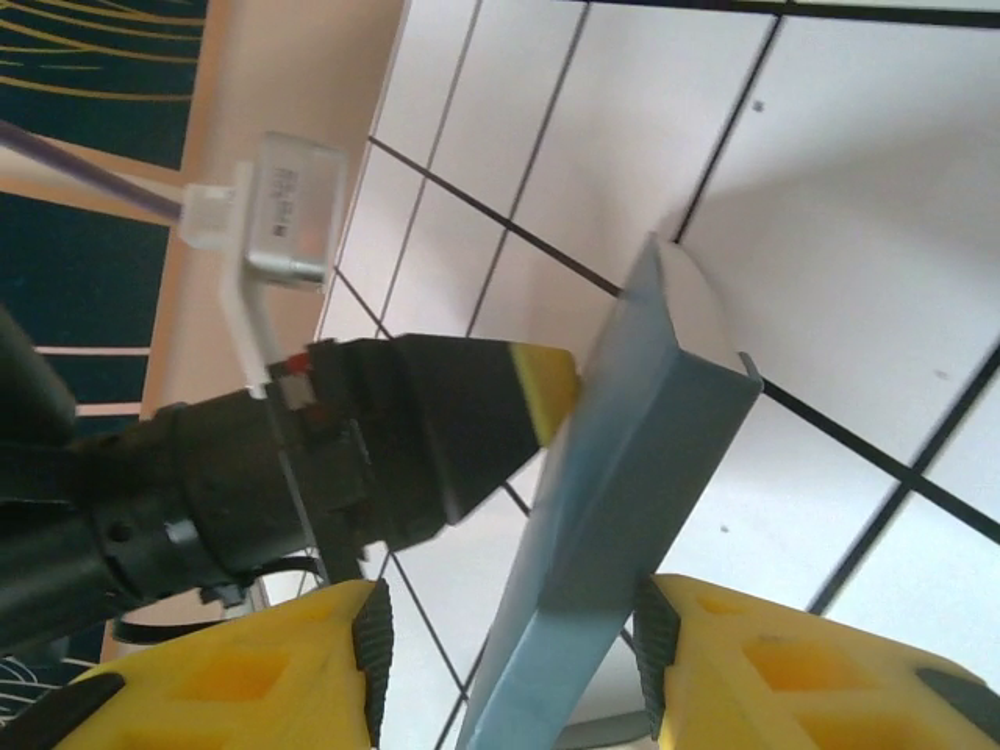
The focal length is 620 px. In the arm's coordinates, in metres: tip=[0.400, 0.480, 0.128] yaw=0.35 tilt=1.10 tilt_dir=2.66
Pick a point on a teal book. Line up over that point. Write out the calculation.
Teal book: at (602, 469)
Where the gripper would land: (546, 606)
Error right in the image ≈ 0.016 m
Error up in the image ≈ 0.020 m
Image right, in the arm's axes = (cos(yaw), sin(yaw)) = (cos(0.35), sin(0.35)) = (0.939, 0.343)
Image up, in the arm's axes = (-sin(yaw), cos(yaw)) = (-0.343, 0.939)
Move = error right × image right + error up × image up = 0.016 × (0.939, 0.343) + 0.020 × (-0.343, 0.939) = (0.008, 0.024) m
Goal = tip + move = (0.400, 0.480) + (0.008, 0.024) = (0.408, 0.504) m
Length of the move = √(0.008² + 0.024²) = 0.025 m
Lined up to begin with (within 0.02 m)? 0.025 ≥ 0.02, so no
